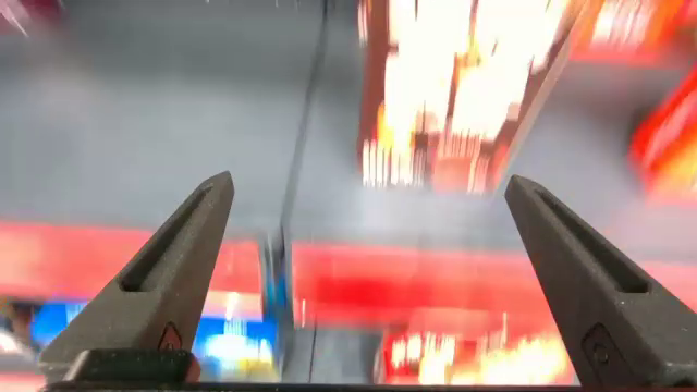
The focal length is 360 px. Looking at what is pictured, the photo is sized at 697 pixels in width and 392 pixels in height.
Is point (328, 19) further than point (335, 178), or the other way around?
point (328, 19)

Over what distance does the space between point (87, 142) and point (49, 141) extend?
0.024 m

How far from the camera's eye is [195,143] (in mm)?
235

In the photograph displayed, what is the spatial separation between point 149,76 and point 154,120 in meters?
0.048

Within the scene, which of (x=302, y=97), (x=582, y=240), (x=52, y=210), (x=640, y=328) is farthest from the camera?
(x=302, y=97)

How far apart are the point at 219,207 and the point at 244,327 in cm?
9.8

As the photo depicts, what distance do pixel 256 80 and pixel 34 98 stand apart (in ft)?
0.512

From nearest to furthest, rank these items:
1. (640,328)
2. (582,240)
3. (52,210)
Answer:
1. (640,328)
2. (582,240)
3. (52,210)

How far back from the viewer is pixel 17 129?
0.766 ft

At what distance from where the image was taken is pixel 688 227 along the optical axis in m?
0.218

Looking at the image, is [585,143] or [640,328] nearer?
[640,328]

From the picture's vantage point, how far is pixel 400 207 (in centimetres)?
21.5

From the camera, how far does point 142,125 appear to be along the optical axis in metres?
0.241

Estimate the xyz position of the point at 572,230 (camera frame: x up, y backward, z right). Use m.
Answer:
(-0.010, -0.094, 0.060)

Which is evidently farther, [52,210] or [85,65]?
[85,65]

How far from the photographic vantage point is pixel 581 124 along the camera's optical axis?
10.44 inches

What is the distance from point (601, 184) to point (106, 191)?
1.033 ft

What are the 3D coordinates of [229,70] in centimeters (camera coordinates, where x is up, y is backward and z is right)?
(9.7, -27.6, -9.2)

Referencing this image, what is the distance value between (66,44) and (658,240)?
0.448 meters

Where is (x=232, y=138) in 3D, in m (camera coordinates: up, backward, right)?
(0.037, -0.238, -0.077)

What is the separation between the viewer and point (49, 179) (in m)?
0.213

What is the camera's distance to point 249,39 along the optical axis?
0.298m

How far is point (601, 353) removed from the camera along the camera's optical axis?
7.5 centimetres
